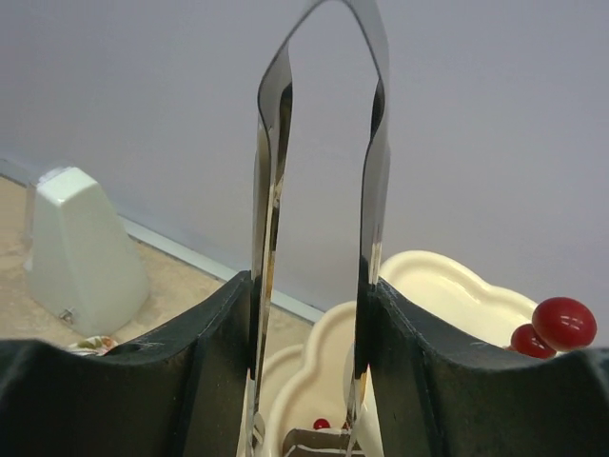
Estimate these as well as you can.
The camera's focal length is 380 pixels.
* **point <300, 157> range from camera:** 0.384 m.
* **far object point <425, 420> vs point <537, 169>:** Point <537, 169>.
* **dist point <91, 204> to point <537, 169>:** 0.379 m.
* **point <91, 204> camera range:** 0.318 m.
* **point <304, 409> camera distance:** 0.304 m.
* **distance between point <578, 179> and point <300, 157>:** 0.247 m.
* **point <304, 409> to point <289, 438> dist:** 0.033 m.
